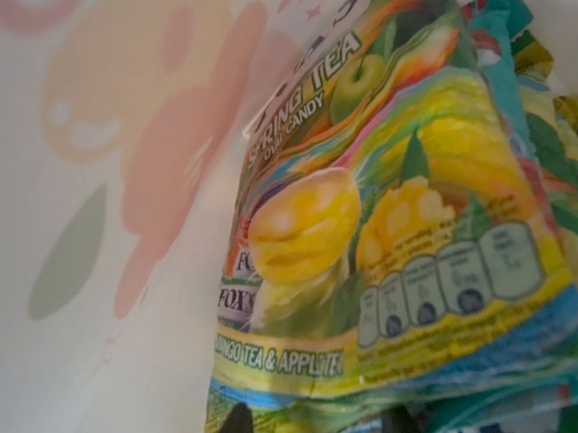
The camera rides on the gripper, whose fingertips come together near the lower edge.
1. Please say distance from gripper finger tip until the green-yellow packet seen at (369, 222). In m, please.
0.049 m
